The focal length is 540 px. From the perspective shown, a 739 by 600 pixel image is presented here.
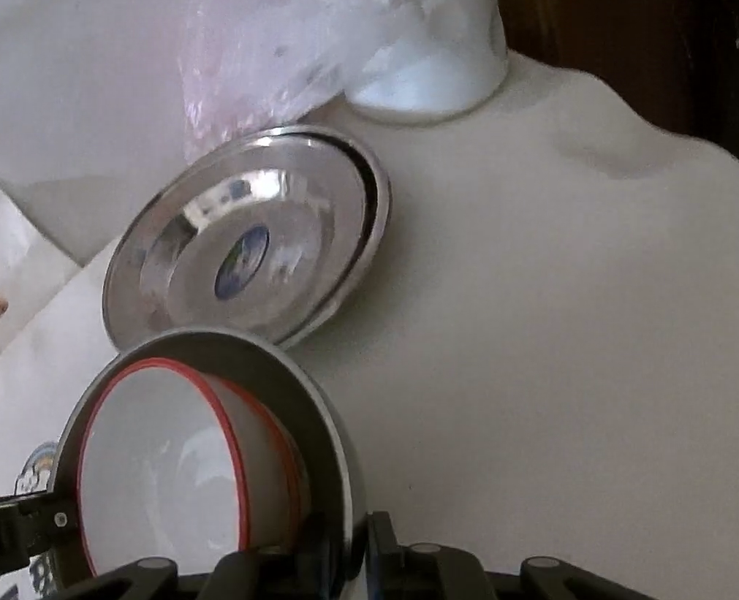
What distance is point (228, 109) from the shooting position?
0.979ft

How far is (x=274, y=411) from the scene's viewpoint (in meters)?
0.14

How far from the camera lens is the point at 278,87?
0.27 metres

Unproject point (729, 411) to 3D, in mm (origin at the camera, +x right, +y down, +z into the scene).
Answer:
(150, 39, 185)

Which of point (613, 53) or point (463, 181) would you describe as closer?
point (463, 181)

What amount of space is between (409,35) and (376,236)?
117 mm

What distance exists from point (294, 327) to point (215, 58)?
0.16 m

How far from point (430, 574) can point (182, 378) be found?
0.282ft

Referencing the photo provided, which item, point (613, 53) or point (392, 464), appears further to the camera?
point (613, 53)

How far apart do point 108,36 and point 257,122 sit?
0.12m

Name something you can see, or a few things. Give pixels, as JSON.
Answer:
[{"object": "clear plastic bag", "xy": [271, 55]}]

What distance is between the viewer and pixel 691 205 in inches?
9.31

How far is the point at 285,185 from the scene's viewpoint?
30.5cm

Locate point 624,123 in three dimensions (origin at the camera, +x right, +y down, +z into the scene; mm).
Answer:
(145, -106, 276)

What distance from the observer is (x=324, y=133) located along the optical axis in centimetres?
30.0

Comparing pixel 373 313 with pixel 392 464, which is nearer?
pixel 392 464

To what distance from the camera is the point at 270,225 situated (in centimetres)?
30.5

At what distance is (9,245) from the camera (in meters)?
0.32
